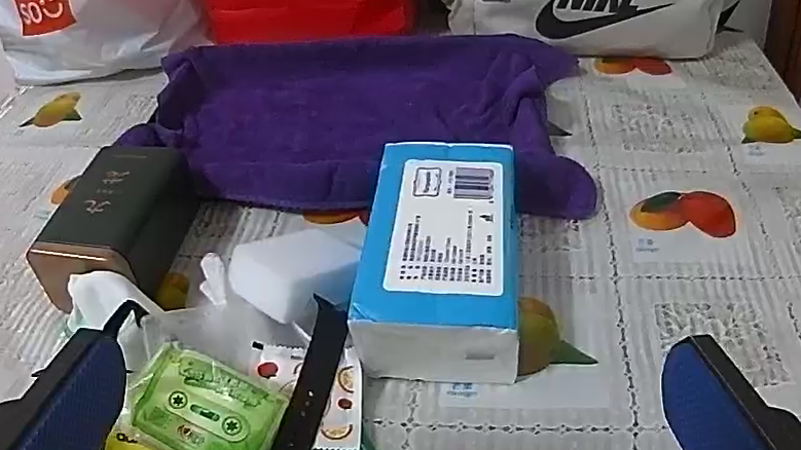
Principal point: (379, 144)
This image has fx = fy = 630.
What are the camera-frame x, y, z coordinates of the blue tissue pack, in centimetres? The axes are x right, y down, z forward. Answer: (2.1, 7.1, 33.1)
